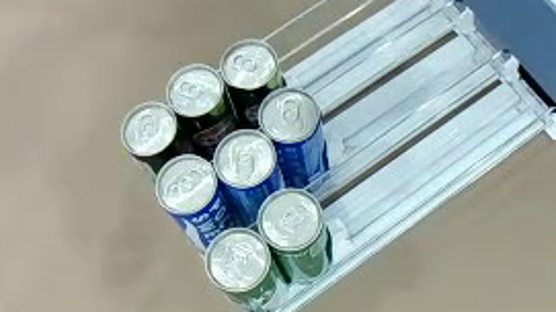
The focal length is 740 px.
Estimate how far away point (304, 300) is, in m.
0.690
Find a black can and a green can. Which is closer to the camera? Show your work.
Black can: at (197, 91), depth ≈ 63.7 cm
Green can: at (292, 224), depth ≈ 57.8 cm
Depths: 57.8 < 63.7
Closer to the camera: green can
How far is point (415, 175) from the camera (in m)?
0.736
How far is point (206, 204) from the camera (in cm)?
58.3
